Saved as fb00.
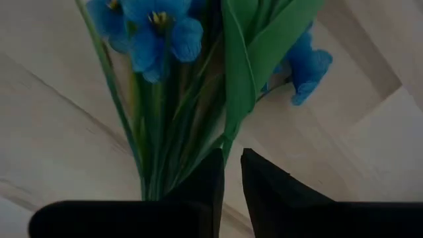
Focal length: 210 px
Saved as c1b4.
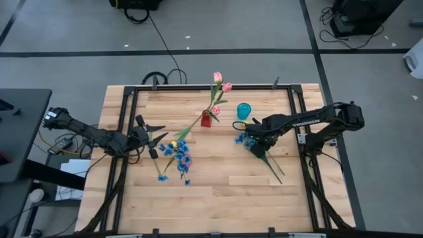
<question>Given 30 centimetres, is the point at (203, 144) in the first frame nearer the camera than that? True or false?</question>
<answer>true</answer>
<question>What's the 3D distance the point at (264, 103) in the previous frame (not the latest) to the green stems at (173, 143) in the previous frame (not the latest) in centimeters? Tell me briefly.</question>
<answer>Somewhere around 5.9 centimetres.</answer>
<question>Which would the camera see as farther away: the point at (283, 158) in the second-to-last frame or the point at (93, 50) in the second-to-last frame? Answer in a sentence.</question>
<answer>The point at (283, 158) in the second-to-last frame is farther.</answer>
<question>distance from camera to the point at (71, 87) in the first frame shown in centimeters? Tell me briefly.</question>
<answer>Around 12.0 centimetres.</answer>
